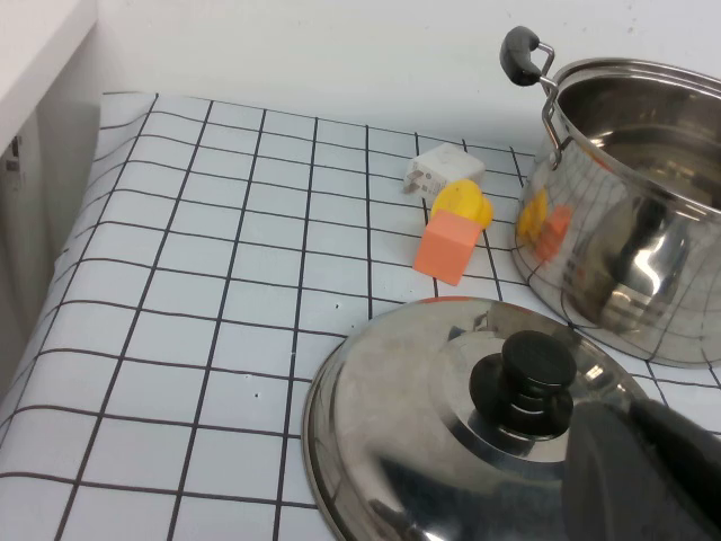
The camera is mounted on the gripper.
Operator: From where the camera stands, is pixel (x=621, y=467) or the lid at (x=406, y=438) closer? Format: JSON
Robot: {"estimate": "pixel (x=621, y=467)"}
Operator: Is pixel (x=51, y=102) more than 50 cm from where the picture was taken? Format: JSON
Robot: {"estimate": true}
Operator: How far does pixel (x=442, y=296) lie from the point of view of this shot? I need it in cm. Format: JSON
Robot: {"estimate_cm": 48.3}
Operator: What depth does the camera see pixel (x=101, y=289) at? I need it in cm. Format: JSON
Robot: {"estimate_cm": 43.2}
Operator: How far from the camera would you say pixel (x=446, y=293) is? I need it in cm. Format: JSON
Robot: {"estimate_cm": 49.4}
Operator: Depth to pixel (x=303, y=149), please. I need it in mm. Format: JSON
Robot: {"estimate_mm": 621}
